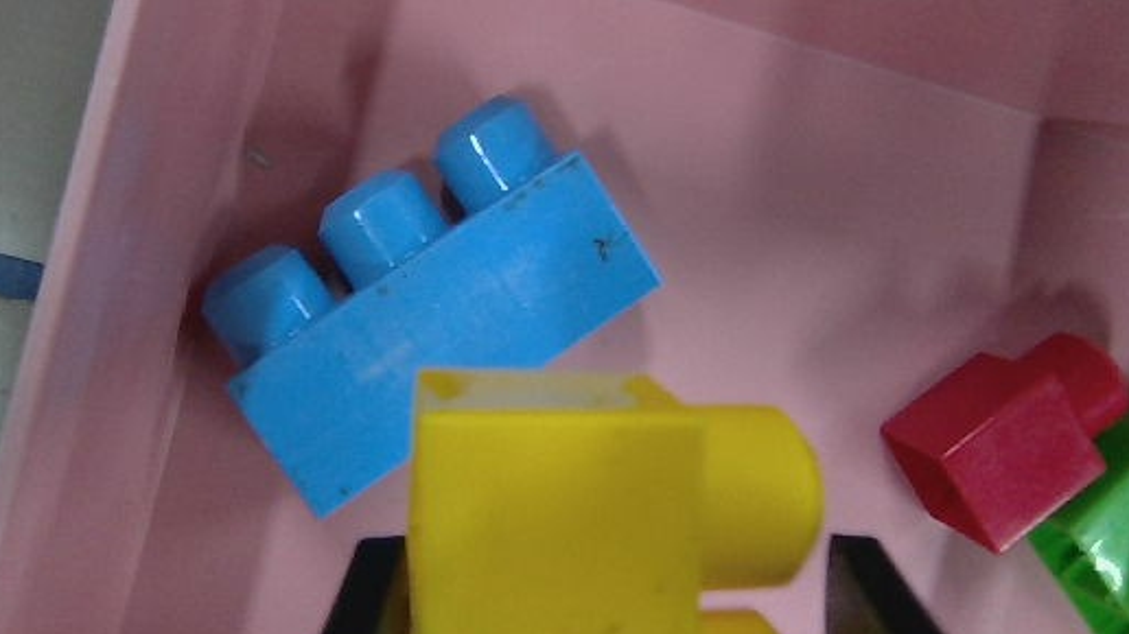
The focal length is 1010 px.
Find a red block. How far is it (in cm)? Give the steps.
Pixel: (994, 449)
Edges: (924, 502), (1109, 359)
Span in the image = sqrt((1109 - 924)^2 + (502 - 359)^2) = 234 px
True span: about 6.6 cm
Distance = focal length * true span / span in the image = 1010 * 6.6 / 234 = 28.5 cm
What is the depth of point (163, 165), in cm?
20.2
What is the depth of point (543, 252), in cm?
24.2
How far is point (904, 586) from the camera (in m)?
0.130
